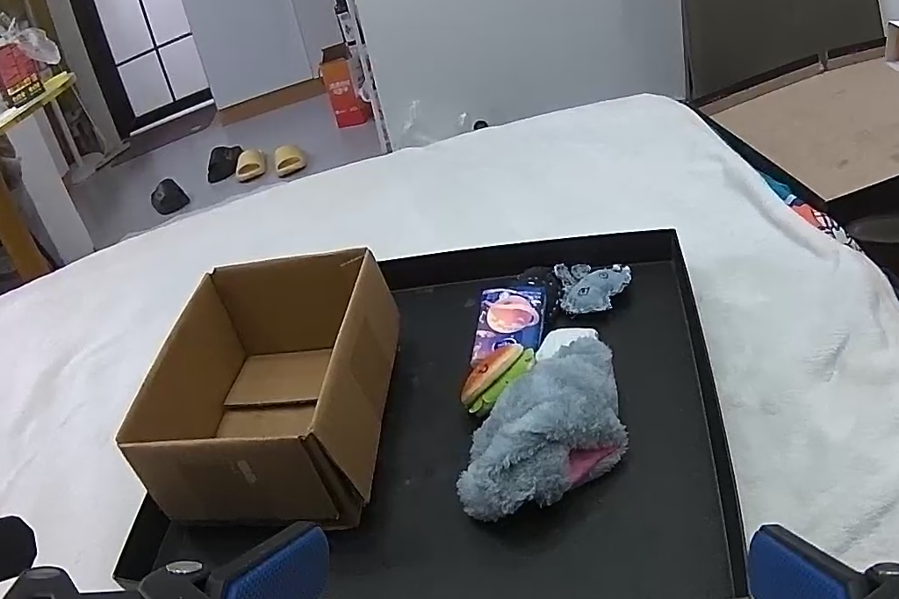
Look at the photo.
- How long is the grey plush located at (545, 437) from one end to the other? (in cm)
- 13.4 cm
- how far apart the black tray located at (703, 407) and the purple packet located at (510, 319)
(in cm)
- 16.0 cm
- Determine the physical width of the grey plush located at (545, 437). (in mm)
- 79 mm
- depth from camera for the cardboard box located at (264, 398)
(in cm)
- 50.0 cm
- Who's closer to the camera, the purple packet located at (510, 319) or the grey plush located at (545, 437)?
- The grey plush
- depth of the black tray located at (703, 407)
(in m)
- 0.450 m
